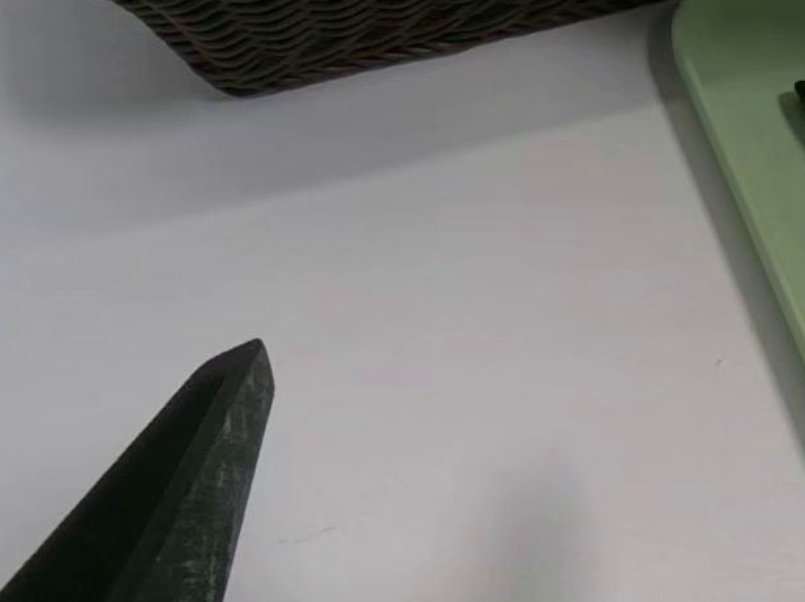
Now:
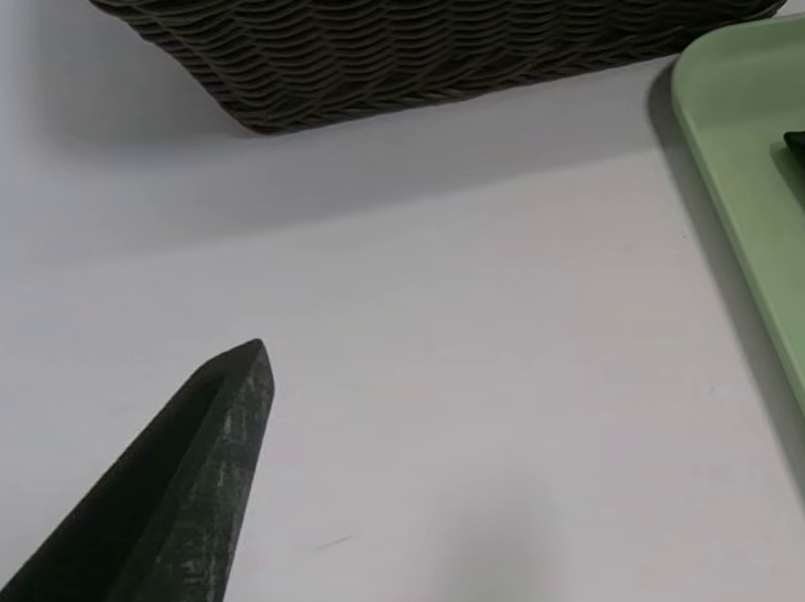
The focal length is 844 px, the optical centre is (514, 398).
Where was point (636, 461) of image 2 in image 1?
[636, 443]
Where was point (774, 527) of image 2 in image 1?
[784, 511]
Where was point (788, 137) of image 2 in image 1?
[799, 86]
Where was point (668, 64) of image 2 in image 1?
[668, 10]
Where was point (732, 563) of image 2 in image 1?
[740, 551]
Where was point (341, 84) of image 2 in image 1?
[317, 40]
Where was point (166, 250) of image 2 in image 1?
[138, 225]
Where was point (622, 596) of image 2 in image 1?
[623, 588]
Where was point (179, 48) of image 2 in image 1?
[140, 6]
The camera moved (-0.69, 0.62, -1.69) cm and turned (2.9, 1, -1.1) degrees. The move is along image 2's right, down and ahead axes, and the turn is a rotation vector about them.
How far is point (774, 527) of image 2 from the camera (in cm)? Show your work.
In image 1: (784, 511)
Lens distortion: small
With the camera's turn undone = (784, 511) rotated by (-2.9, -1, 1.1) degrees = (767, 559)
Disparity in y = 559 - 527 = 32 px
Pixels from centre = 559 - 398 = 161 px
Depth = (focal length · move down - pixels from centre · move ahead) / disparity = (844 · 0.62 - 161 · (-1.69)) / 32 = (523.28 - (-272.09)) / 32 = 795.37 / 32 = 24.9 cm
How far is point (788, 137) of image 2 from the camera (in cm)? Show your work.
In image 1: (799, 86)
Lens distortion: small
With the camera's turn undone = (799, 86) rotated by (-2.9, -1, 1.1) degrees = (783, 141)
Disparity in x = 783 - 788 = -5 px, too small to triangulate
Estimated depth ≈ 30.7 cm
